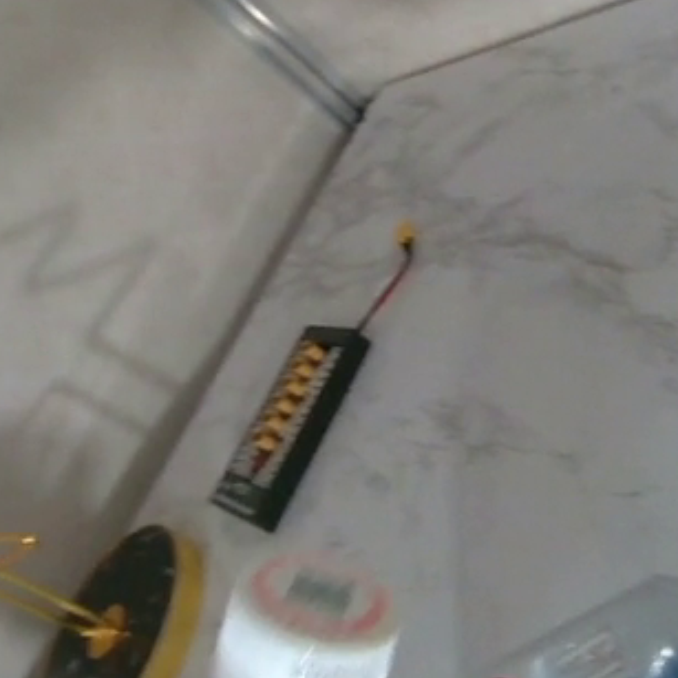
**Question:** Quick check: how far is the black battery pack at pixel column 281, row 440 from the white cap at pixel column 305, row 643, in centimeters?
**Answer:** Just about 44.8 cm.

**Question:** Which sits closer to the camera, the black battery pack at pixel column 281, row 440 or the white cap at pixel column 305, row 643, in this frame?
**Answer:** Going with the white cap.

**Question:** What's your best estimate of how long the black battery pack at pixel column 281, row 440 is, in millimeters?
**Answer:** 142 mm or so.

